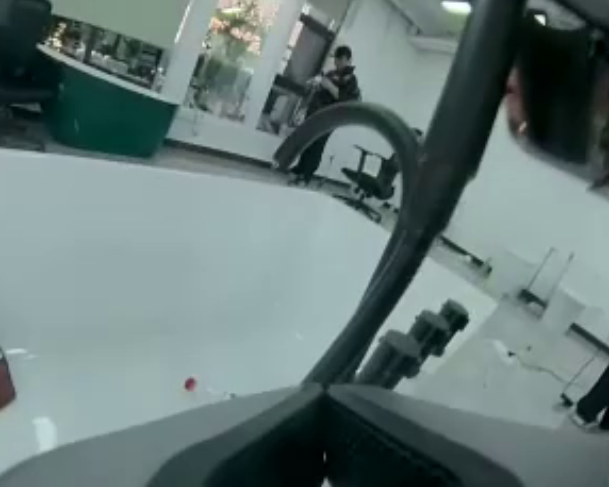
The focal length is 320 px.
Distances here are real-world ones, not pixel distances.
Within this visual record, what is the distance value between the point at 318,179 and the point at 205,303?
11.610 feet

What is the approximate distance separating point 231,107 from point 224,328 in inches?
123.27

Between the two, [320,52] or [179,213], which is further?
[320,52]

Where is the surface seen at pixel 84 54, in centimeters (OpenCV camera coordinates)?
(-211.3, -178.5, 244.4)

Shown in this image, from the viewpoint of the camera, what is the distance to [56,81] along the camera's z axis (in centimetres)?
181.9

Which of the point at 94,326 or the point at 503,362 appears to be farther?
the point at 503,362

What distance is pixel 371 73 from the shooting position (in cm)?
412.0

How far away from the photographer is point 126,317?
0.786 m

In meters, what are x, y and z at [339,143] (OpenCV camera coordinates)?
(0.485, -1.392, 4.310)

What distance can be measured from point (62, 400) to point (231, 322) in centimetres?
53.5

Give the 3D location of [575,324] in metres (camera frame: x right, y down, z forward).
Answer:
(3.166, 0.978, 3.027)

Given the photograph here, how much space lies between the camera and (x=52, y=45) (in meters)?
2.234

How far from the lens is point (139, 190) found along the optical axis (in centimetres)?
76.2

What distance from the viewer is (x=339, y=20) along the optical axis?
3.570 metres

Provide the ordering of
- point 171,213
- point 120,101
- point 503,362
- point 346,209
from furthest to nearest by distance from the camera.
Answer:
1. point 120,101
2. point 503,362
3. point 346,209
4. point 171,213

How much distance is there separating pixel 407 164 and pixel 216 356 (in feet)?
2.818

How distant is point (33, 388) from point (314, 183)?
380.7 centimetres

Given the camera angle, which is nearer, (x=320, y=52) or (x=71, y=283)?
(x=71, y=283)

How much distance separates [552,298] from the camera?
113.23 inches

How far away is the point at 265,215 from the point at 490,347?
175.6cm

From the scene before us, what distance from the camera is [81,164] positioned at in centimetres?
64.9

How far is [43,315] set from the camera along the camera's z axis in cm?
63.8

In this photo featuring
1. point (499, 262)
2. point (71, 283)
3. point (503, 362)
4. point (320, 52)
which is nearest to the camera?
point (71, 283)
